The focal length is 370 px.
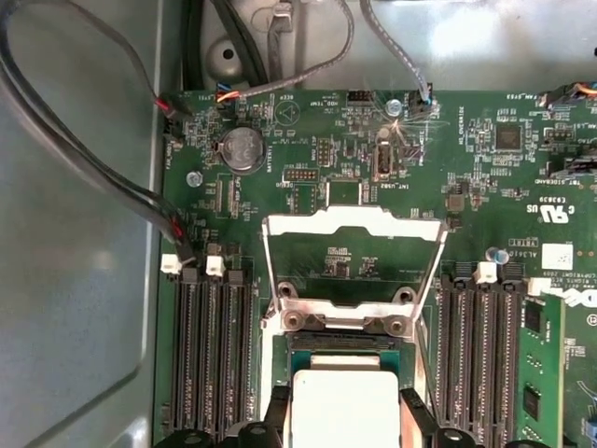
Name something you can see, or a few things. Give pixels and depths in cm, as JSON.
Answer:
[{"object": "socket", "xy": [342, 343], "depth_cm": 15.9}, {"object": "cpu cover", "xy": [350, 221], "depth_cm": 12.0}]

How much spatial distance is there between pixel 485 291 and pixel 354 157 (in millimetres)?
82

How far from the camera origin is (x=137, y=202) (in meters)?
0.121

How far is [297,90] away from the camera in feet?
0.582

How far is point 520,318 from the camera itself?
16.0cm

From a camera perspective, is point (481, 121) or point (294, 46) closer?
point (481, 121)

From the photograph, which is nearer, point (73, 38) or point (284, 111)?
point (73, 38)

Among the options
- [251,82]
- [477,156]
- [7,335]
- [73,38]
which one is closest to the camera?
[7,335]

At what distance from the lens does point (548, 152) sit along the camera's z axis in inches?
6.53

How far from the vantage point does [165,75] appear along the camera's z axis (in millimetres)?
181

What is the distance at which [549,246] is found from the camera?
0.540 ft

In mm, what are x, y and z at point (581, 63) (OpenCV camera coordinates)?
(138, -80, 179)

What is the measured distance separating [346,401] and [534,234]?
111 mm

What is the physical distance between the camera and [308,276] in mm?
174

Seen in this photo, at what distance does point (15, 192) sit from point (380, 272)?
138mm

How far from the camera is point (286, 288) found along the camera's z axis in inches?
6.89

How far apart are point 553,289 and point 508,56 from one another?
115mm

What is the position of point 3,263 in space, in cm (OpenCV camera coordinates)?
(-7.8, 1.0, 9.7)
